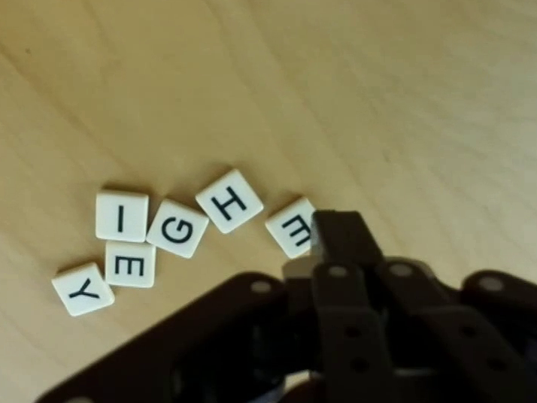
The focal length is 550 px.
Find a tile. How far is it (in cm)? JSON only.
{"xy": [180, 224], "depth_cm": 20.5}
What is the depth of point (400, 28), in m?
0.18
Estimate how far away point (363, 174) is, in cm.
20.3
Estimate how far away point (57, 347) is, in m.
0.23
